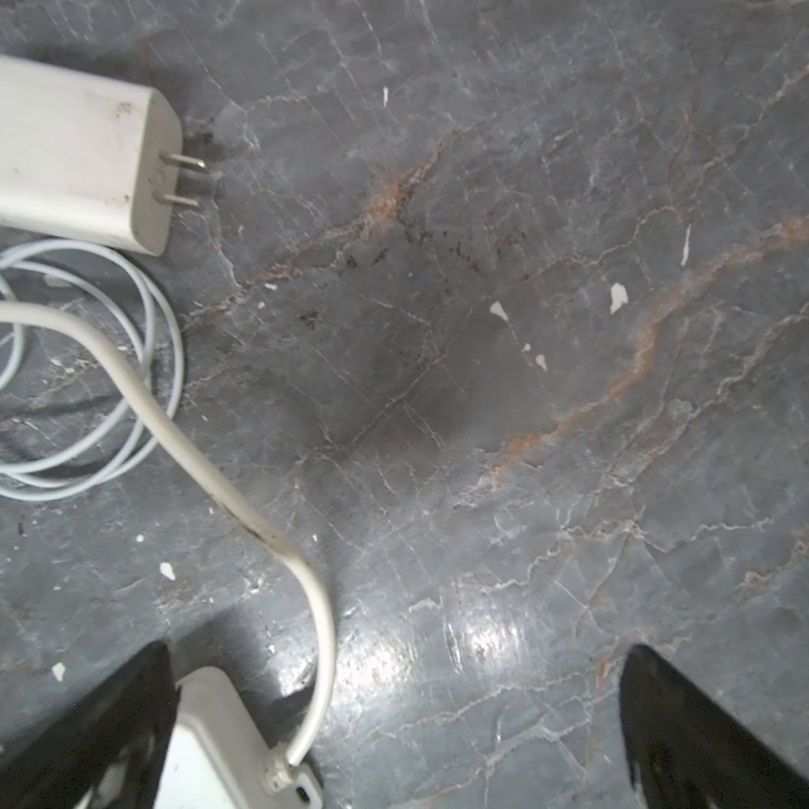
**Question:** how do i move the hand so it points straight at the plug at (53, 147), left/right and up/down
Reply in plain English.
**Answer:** Shift it 103mm to the left and 91mm up.

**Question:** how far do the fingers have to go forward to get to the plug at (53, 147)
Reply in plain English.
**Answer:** Something like 95mm.

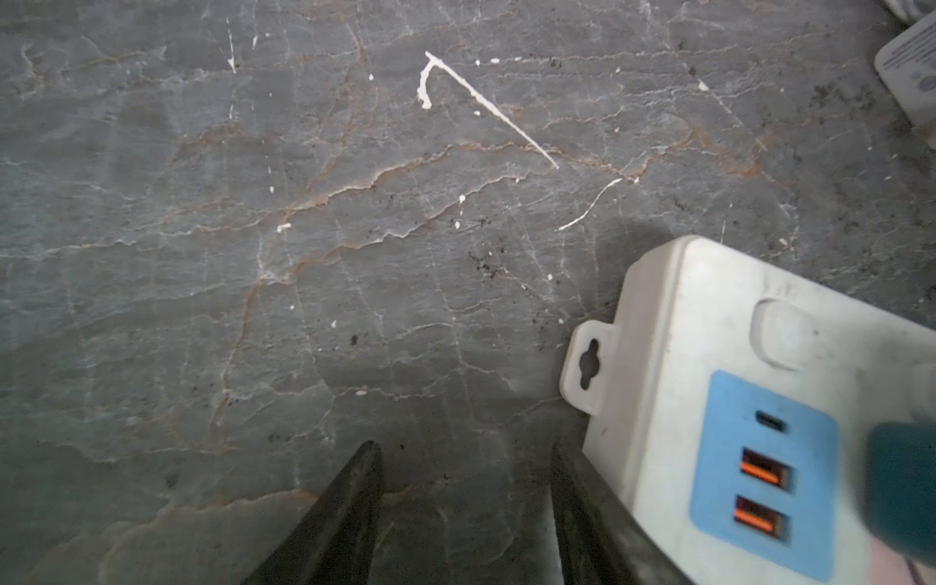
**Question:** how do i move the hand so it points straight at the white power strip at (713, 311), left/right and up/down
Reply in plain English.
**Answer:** Shift it 65mm to the right and 42mm up.

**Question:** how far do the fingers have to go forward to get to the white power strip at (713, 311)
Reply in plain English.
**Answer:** Something like 10mm.

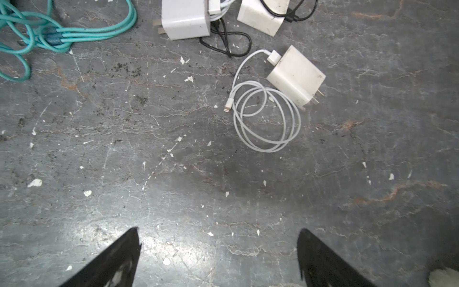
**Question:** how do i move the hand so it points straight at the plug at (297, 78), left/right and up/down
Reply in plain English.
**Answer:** Shift it 99mm to the right and 65mm up.

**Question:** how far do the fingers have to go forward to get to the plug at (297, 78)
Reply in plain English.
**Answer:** Something like 148mm.

